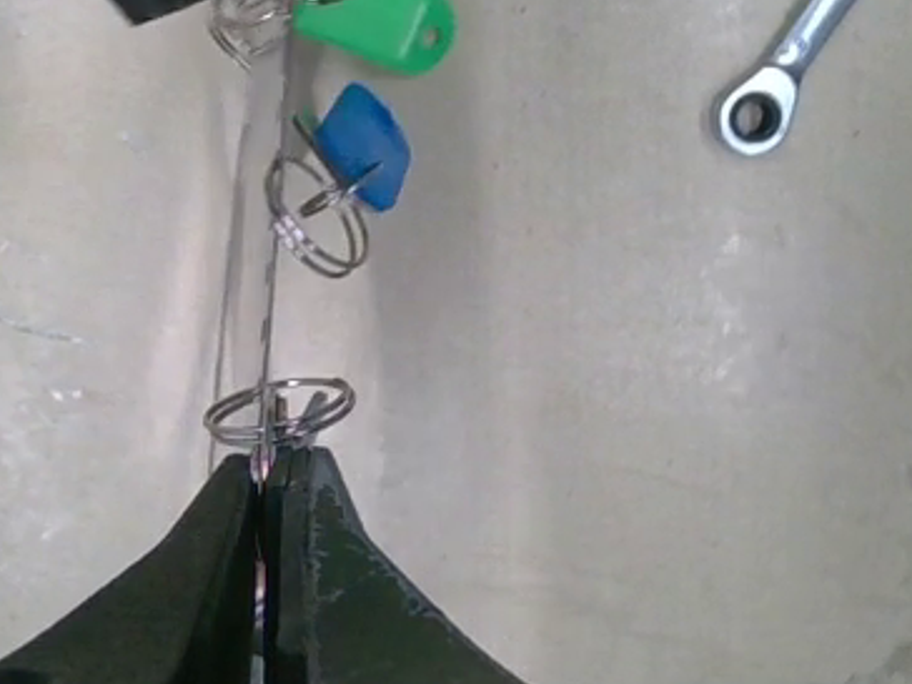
### Ranking the objects by how close they appear to the image's bottom edge, closest first, does the green tag located at (392,23) rank above the blue tag located at (364,149)?
no

### If the photo is rotated 90 degrees clockwise, which ends up farther left: the green tag located at (392,23) or the blue tag located at (364,149)?
the blue tag

